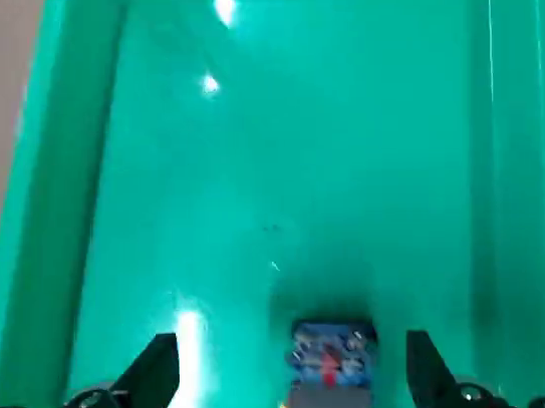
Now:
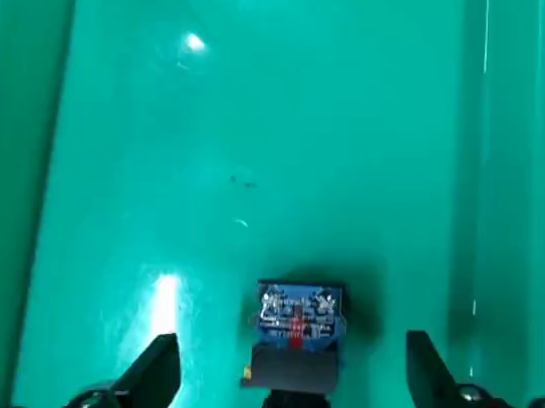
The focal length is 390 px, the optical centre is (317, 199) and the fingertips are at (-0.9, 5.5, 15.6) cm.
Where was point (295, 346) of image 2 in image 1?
[328, 382]
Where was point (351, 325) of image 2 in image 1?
[379, 359]
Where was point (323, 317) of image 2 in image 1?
[353, 352]
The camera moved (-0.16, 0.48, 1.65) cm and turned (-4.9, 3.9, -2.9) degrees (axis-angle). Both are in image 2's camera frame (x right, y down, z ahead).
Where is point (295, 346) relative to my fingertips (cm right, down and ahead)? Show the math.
Match in image 1: (328, 382)
Lens distortion: small
Corrected for the turn = (328, 382) rotated by (4.9, -3.9, 2.9) degrees = (293, 343)
Disparity in y = 343 - 346 = -3 px, too small to triangulate
Depth by eye ≈ 14.5 cm
Right of the camera = (x - centre x) * depth / focal length = (295 - 317) * 14.5 / 390 = -0.8 cm
Down from the camera = (y - centre y) * depth / focal length = (346 - 199) * 14.5 / 390 = 5.5 cm
From the fingertips = (right, down, depth) - fingertips = (-0.8, 5.5, 14.5) - (-0.9, 5.5, 15.6) = (0.1, 0.0, -1.1) cm
Is that point where the fingertips would close? yes
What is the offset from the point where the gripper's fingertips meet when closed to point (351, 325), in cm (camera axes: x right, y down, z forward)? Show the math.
Match in image 1: (379, 359)
Lens distortion: small
Corrected for the turn = (379, 359) rotated by (4.9, -3.9, 2.9) degrees = (344, 322)
Disparity in x = 344 - 351 = -7 px, too small to triangulate
Depth by eye ≈ 17.0 cm
Right of the camera = (x - centre x) * depth / focal length = (351 - 317) * 17.0 / 390 = 1.5 cm
Down from the camera = (y - centre y) * depth / focal length = (325 - 199) * 17.0 / 390 = 5.5 cm
From the fingertips = (right, down, depth) - fingertips = (1.5, 5.5, 17.0) - (-0.9, 5.5, 15.6) = (2.4, 0.0, 1.4) cm
Is that point where the fingertips would close? maybe
